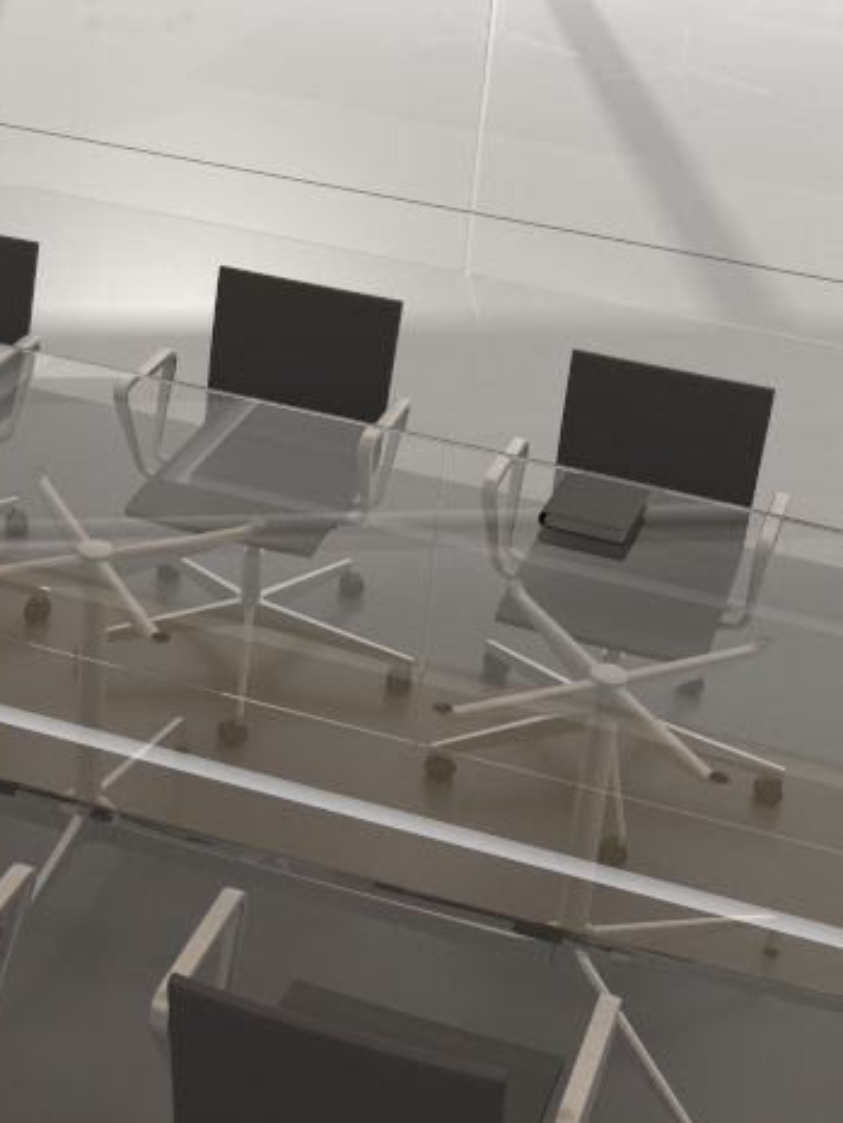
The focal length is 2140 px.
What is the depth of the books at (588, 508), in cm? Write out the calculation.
Opposite edges: (549, 496), (642, 519)
Physical size ≈ 17.5 cm
Apparent size = √((642 − 549)² + (519 − 496)²) = 96 px
Distance from the camera = focal length × physical size / apparent size = 2140 × 17.5 / 96 = 390.1 cm
